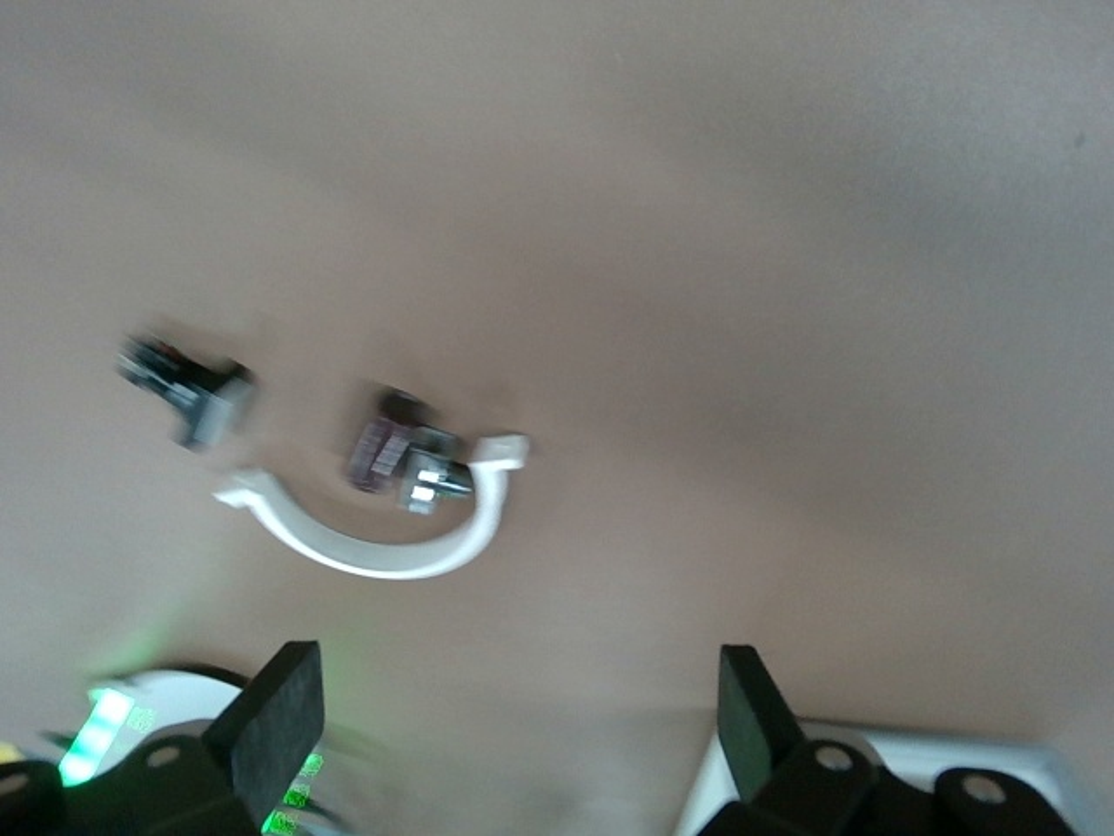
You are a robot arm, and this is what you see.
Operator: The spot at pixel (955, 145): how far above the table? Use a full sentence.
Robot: Measured up from the table, the spot at pixel (955, 145) is at 0.0 cm.
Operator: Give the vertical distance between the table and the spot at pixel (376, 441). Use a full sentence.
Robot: The spot at pixel (376, 441) is 2.3 cm above the table.
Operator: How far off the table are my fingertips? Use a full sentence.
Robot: The tool tip's height over the table is 22.9 cm.
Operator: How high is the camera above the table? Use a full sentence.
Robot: The camera is 32.5 cm above the table.
